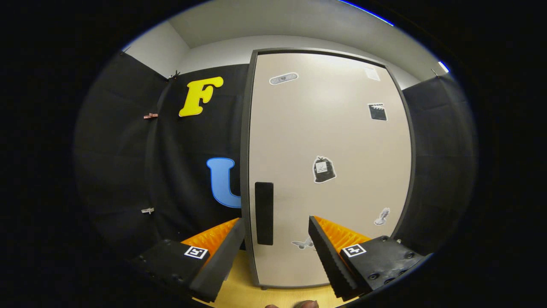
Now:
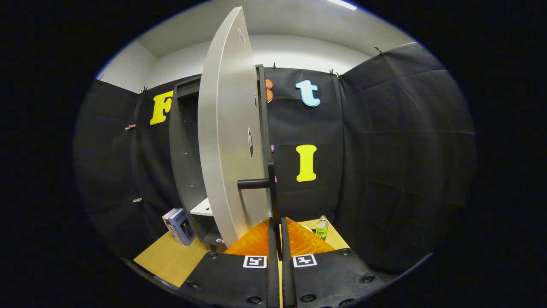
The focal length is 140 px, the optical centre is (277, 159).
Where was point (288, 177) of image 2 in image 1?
hidden
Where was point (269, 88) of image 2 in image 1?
hidden
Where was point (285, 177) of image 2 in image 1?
hidden
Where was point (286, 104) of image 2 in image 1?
hidden
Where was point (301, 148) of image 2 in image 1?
hidden
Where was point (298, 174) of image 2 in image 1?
hidden
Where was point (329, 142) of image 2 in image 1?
hidden
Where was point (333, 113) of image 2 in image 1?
hidden
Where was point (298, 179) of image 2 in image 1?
hidden
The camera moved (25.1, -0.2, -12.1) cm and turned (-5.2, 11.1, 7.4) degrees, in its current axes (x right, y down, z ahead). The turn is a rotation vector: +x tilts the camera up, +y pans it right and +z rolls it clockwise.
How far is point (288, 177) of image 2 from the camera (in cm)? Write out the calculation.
In image 1: hidden, so can't triangulate
Estimated depth ≈ 103.7 cm
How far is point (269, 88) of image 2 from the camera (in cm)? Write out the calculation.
In image 1: hidden, so can't triangulate
Estimated depth ≈ 93.3 cm
